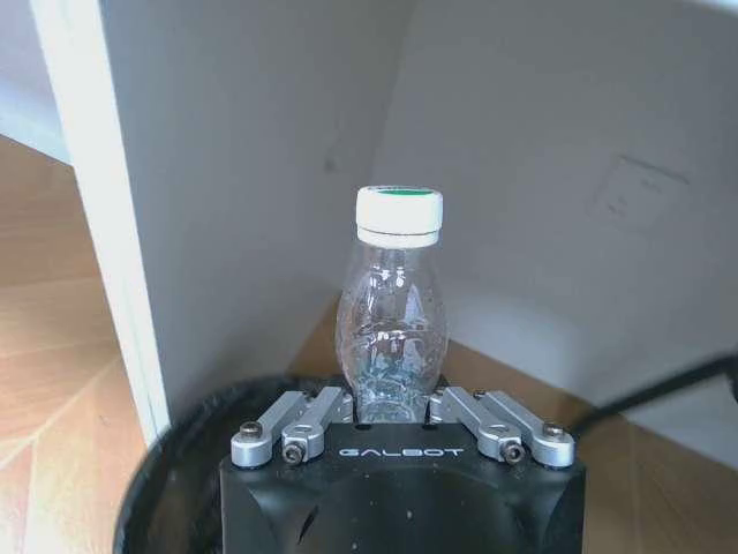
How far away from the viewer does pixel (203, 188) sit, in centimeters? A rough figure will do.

Approx. 31 centimeters.

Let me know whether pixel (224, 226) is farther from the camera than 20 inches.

No.

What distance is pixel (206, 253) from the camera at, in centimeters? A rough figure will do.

Approx. 35 centimeters.

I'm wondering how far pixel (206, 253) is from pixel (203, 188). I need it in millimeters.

Approx. 59 millimeters.

